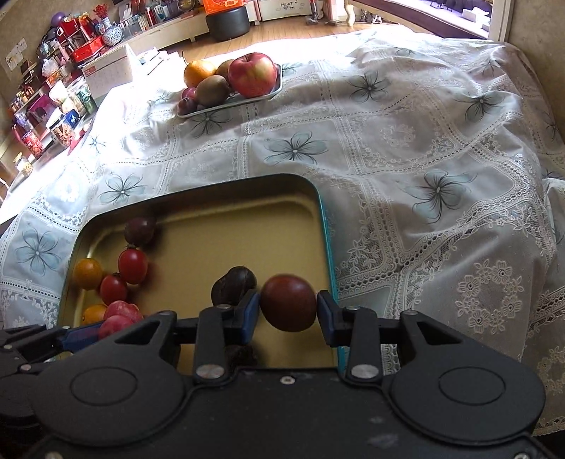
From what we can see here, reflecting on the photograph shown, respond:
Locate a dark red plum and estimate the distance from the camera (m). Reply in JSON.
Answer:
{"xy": [289, 302], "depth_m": 0.127}

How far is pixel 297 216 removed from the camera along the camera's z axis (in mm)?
258

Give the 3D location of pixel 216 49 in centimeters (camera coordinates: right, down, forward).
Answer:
(-63.1, -157.8, 181.3)

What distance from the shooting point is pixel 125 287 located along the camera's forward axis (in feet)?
0.76

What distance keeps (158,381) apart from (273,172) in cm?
26.9

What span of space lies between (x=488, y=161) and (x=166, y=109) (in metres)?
0.51

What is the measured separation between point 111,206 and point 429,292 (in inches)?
15.15

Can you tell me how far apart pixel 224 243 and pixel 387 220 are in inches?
6.21

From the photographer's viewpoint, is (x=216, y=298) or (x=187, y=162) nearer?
(x=216, y=298)

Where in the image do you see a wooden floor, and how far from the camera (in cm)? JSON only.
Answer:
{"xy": [282, 30], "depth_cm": 188.0}

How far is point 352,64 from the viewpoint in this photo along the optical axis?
42.4 centimetres

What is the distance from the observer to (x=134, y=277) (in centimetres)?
23.7

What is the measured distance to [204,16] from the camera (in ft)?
6.19

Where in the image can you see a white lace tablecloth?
(405, 148)

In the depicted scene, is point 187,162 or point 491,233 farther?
point 187,162

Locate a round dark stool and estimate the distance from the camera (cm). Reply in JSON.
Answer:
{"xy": [227, 23], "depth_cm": 177.6}

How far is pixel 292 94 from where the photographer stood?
37.6 centimetres

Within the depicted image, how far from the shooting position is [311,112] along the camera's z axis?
1.165 ft

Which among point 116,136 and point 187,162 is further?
point 116,136

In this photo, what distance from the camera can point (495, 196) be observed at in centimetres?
15.0

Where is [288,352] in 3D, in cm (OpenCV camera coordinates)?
(-0.1, 9.6, 19.3)

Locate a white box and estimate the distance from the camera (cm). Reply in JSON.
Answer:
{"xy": [109, 72], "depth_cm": 70.0}
